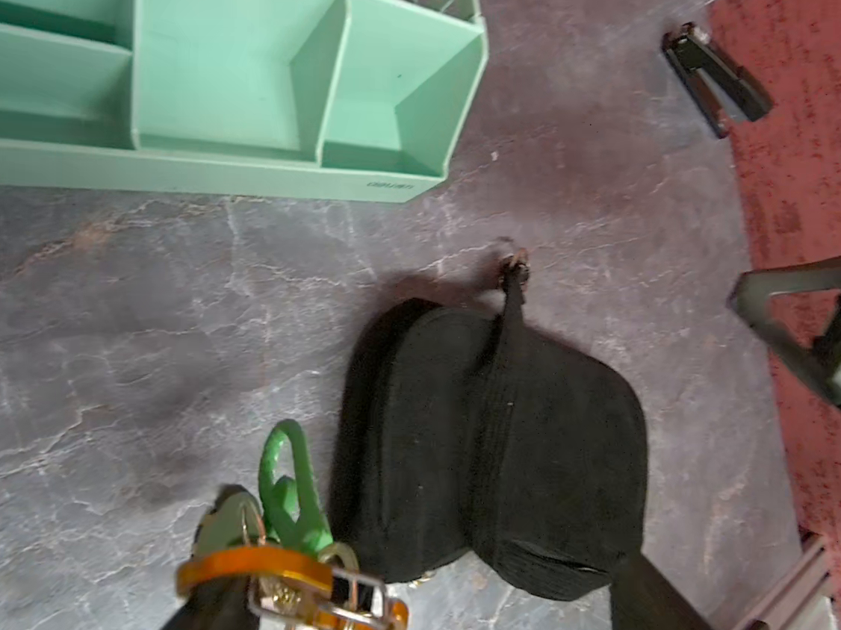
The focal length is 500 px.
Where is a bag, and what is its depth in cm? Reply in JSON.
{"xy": [491, 453], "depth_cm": 27.9}
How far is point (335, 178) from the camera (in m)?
0.263
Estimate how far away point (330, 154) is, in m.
0.300
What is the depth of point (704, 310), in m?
0.561
